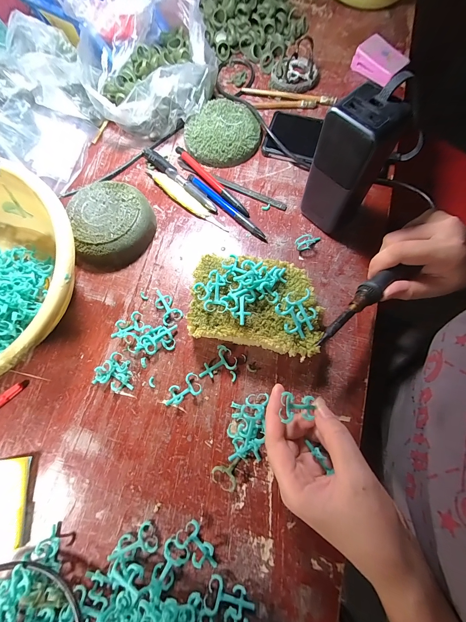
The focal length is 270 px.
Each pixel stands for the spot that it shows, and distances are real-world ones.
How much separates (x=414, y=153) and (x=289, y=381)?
0.33m

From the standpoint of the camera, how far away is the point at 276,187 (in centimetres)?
36.0

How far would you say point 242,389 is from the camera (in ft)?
0.92

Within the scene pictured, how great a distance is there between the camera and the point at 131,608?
0.21 m

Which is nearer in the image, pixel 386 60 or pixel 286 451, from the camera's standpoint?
pixel 286 451

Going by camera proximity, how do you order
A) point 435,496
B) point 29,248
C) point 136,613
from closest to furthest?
point 435,496
point 136,613
point 29,248

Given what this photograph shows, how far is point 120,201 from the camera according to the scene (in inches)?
12.55

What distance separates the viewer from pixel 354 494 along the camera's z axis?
0.18 meters

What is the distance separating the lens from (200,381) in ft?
0.93

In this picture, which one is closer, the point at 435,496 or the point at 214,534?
the point at 435,496

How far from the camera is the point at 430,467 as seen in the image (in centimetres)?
19.8

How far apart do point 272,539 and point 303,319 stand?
200mm

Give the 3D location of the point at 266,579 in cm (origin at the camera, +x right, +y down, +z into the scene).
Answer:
(2.9, 23.0, 23.0)

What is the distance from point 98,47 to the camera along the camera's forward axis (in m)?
0.38

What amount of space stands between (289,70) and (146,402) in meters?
0.53

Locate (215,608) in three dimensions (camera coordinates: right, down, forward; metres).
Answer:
(-0.014, 0.241, 0.217)

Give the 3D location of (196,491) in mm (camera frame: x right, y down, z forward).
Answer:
(-35, 171, 253)

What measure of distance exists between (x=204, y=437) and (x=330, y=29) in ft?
2.19

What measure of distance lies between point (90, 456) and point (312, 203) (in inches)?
14.34

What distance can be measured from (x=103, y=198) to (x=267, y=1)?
0.46 metres

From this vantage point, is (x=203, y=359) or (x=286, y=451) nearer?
(x=286, y=451)

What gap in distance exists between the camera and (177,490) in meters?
0.25

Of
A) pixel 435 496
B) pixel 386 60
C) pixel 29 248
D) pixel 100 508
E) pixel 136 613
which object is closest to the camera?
pixel 435 496
